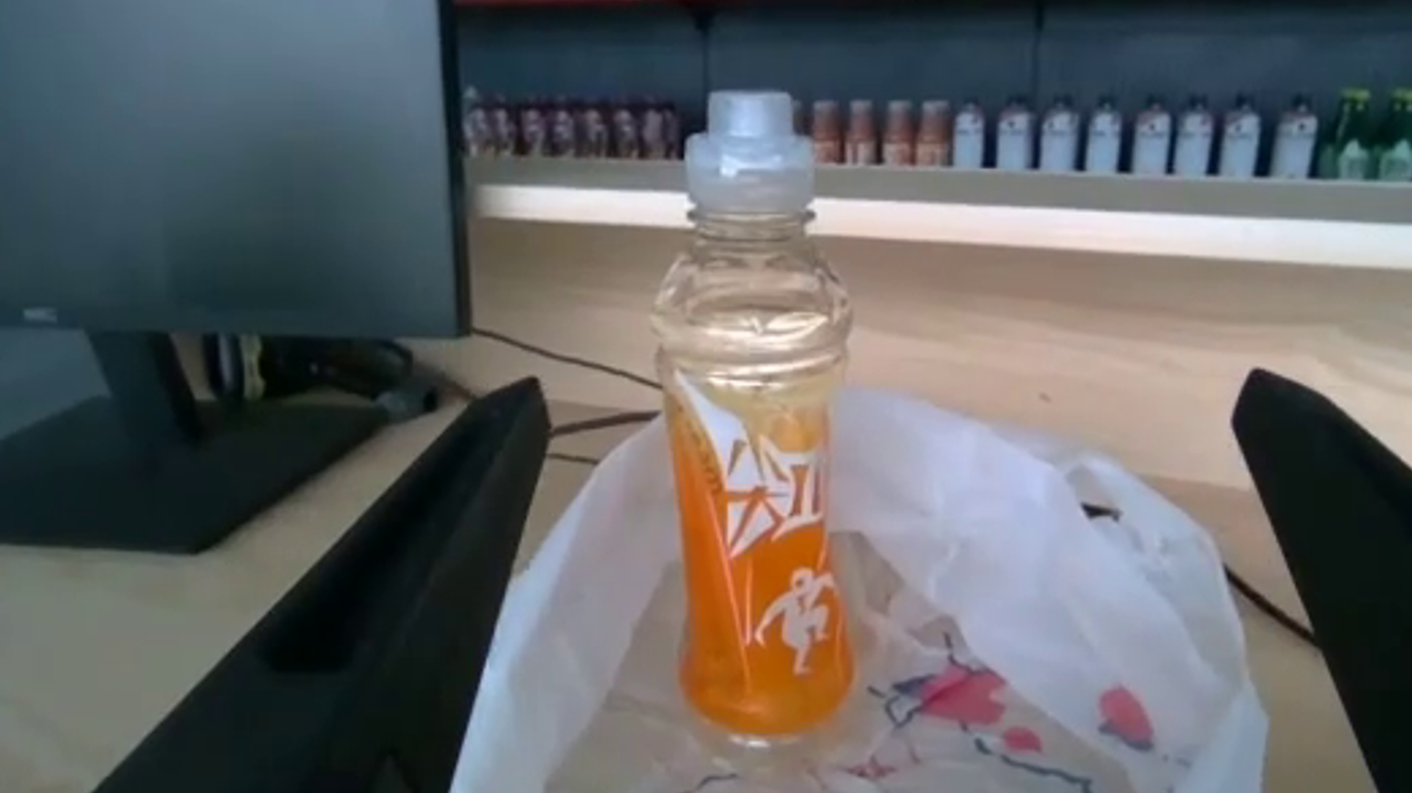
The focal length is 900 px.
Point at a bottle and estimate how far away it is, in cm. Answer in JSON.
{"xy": [748, 319], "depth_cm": 27.4}
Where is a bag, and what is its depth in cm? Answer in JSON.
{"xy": [1038, 756], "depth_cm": 34.3}
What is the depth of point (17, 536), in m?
0.501
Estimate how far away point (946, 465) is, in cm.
41.8
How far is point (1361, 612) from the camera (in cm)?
9.6
